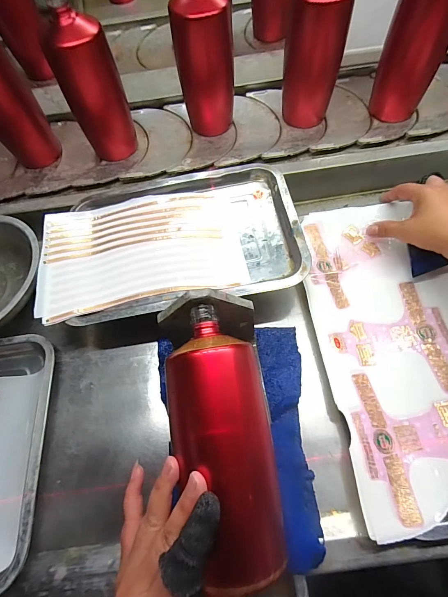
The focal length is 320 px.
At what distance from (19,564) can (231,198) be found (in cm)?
45.8

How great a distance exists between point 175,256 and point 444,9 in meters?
0.467

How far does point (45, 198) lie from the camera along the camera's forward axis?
496mm

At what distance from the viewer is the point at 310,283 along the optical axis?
1.312 ft

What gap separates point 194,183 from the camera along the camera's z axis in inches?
17.83

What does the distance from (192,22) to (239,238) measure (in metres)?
0.287

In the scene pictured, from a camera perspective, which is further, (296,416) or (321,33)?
(321,33)

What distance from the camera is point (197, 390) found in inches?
9.93

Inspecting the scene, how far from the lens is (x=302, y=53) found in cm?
44.9

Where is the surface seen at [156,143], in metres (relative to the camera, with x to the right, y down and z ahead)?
(-0.117, -0.268, 0.546)

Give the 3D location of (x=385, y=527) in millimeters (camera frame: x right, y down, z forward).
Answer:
(142, 201, 278)

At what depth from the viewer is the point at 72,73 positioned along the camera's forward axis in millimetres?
420

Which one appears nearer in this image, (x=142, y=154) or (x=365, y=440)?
(x=365, y=440)

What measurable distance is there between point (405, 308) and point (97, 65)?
0.515m

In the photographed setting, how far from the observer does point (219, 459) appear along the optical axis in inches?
9.67

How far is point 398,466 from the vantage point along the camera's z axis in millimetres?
308

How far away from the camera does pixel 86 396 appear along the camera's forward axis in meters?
0.380

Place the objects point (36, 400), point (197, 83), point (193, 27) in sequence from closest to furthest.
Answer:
point (36, 400)
point (193, 27)
point (197, 83)

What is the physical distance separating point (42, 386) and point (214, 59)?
488 mm

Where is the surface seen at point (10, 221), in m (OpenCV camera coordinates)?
(-0.307, -0.111, 0.455)

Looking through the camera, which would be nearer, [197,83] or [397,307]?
[397,307]

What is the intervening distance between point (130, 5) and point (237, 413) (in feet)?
3.613

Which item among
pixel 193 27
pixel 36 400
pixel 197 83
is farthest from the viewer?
pixel 197 83
